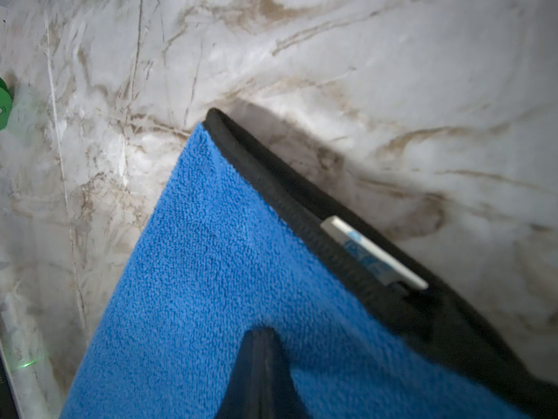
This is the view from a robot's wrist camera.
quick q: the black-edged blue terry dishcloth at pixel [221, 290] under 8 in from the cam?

Yes

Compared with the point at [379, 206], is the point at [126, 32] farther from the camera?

Yes

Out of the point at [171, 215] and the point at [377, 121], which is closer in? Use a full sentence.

Comparing the point at [171, 215] with the point at [377, 121], the nearer to the camera is the point at [377, 121].

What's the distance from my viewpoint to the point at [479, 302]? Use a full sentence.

The point at [479, 302] has a depth from the camera of 2.8 in.

